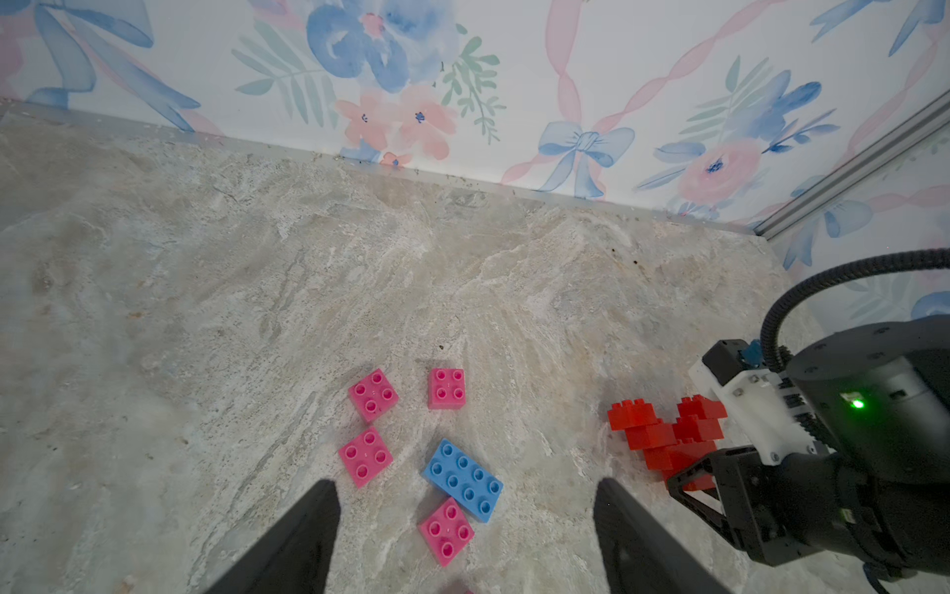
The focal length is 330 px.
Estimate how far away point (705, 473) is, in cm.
29.9
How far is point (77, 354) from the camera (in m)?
0.256
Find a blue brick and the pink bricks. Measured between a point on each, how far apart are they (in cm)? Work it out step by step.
Blue brick: pixel (462, 486), depth ≈ 27.3 cm
Pink bricks: pixel (373, 394), depth ≈ 28.5 cm
Gap in the image plane ≈ 10.2 cm
Depth gap = 28.5 - 27.3 = 1.2 cm
Straight-line distance = sqrt(gap in the image plane^2 + depth gap^2) = sqrt(10.2^2 + 1.2^2) = 10.3 cm
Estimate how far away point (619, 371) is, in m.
0.397
